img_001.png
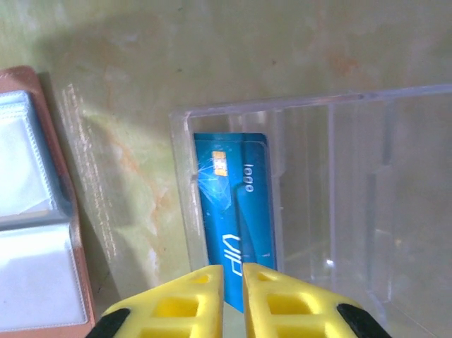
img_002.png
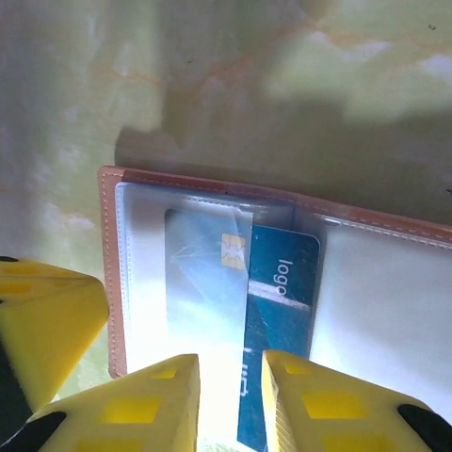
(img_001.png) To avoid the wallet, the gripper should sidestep right.
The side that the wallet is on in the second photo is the right.
